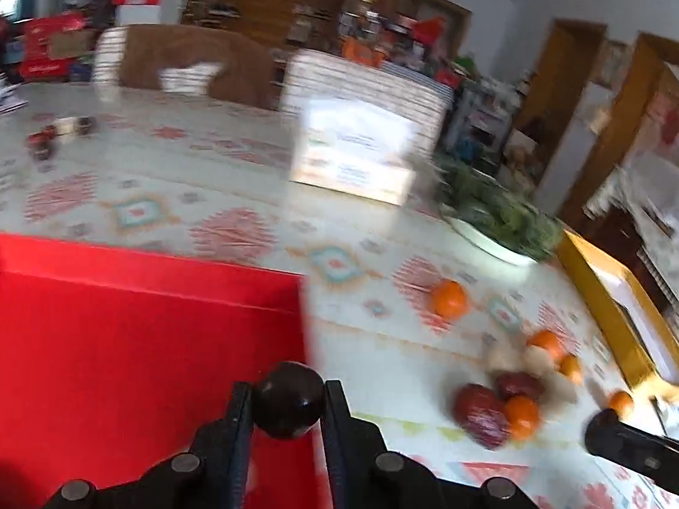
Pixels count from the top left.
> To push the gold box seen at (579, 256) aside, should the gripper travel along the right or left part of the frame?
Right.
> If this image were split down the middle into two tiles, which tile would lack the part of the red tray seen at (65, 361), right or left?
Right.
